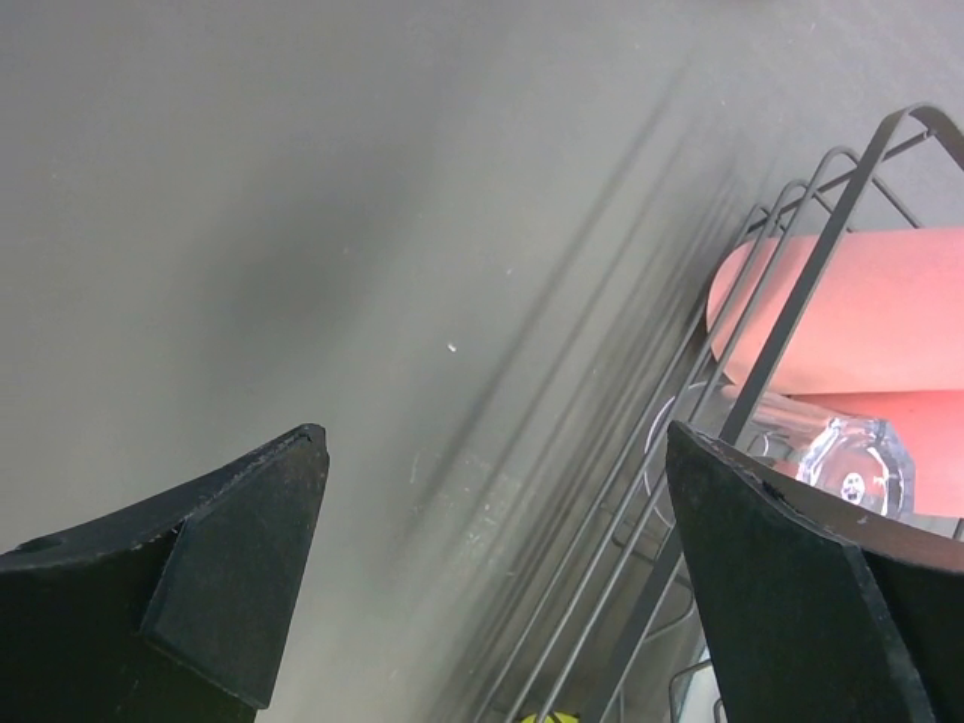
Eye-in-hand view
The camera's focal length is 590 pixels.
1. How far would my fingertips travel in a straight line to get to the dish rack near x=527, y=689?
approx. 0.213 meters
